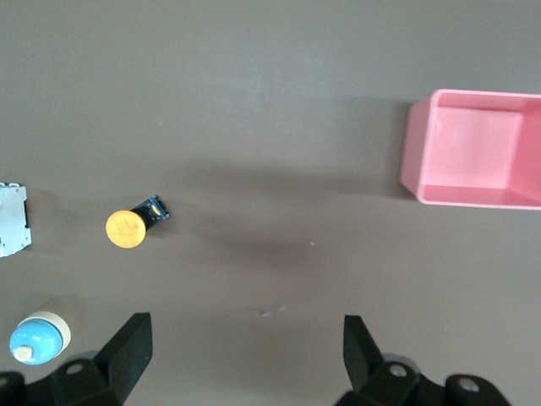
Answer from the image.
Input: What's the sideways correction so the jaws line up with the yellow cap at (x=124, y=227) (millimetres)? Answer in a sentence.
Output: Compared with the fingertips, the yellow cap at (x=124, y=227) sits off to the side by 133 millimetres left.
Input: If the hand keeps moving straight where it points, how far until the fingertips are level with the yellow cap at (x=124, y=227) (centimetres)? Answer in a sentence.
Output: Measured along the approach axis, the fingertips are short of the yellow cap at (x=124, y=227) by 16.1 centimetres.
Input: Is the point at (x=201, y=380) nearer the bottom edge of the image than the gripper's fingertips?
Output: Yes.
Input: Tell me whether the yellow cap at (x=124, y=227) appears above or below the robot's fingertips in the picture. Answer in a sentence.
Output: The yellow cap at (x=124, y=227) appears above the robot's fingertips in the picture.
